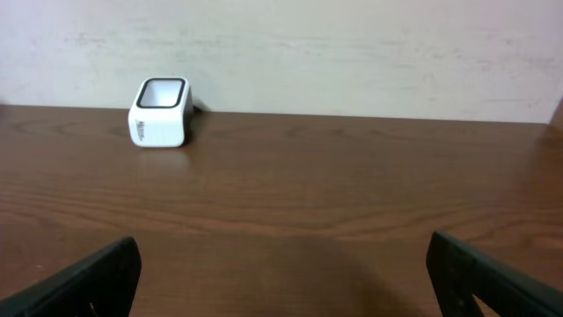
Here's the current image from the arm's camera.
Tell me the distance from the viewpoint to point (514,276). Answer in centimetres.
6.5 centimeters
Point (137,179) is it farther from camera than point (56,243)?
yes
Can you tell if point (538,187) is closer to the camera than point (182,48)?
yes
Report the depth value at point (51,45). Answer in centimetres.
56.3 centimeters
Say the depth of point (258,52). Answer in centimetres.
55.5 centimeters
